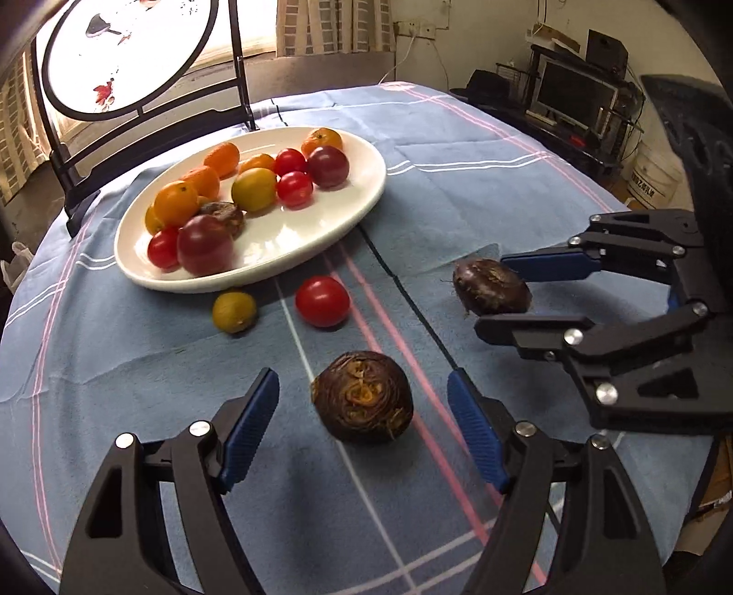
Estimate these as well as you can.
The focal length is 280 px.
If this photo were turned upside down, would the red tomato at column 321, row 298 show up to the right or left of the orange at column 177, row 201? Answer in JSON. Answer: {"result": "left"}
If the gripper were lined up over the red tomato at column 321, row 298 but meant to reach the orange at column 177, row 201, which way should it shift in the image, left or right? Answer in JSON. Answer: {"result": "left"}
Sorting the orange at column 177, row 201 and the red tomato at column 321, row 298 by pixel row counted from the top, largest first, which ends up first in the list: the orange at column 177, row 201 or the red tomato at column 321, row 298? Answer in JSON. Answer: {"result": "the red tomato"}
